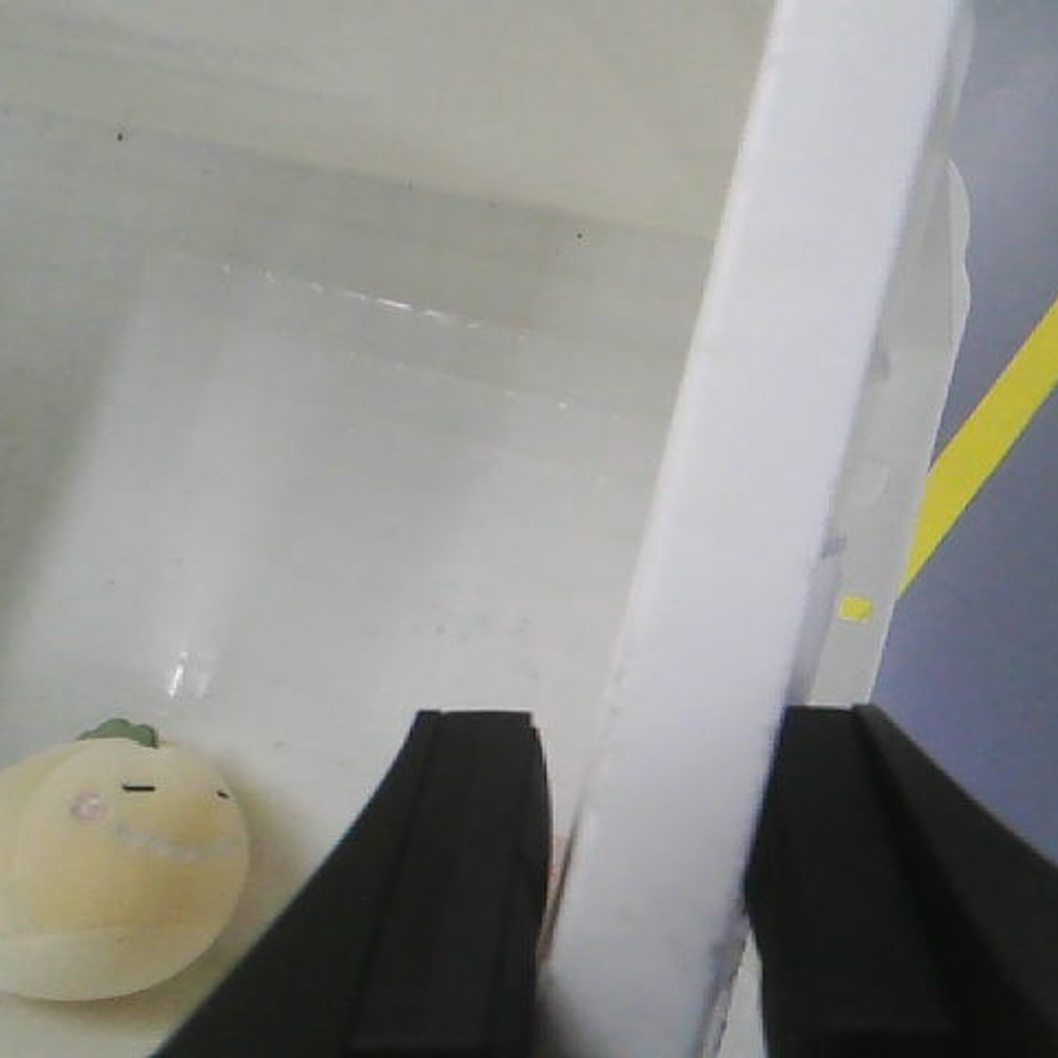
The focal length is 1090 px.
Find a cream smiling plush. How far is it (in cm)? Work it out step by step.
Location: (93, 865)
Edge pixels: (36, 754), (139, 987)
Apparent span = √((139 − 36)² + (987 − 754)²) = 255 px
True span ≈ 6.7 cm
Distance = focal length × true span / apparent span = 1090 × 6.7 / 255 = 28.6 cm
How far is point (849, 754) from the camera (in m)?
0.102
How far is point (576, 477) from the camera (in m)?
0.339
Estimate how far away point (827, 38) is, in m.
0.097
